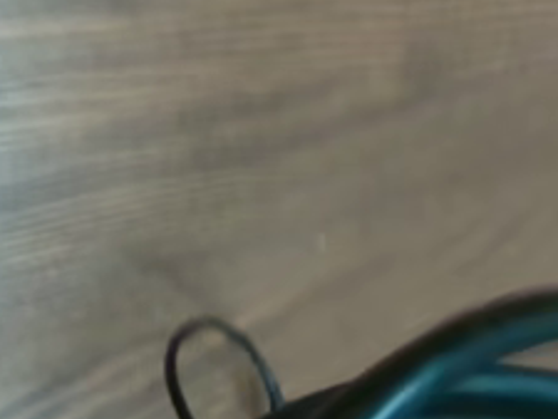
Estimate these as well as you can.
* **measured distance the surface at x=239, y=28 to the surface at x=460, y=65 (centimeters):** 16
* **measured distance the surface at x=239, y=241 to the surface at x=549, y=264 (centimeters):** 24
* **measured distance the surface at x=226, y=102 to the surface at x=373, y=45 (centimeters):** 10
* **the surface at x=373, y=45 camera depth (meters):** 0.48
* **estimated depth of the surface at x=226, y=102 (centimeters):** 42
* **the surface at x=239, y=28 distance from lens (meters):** 0.42
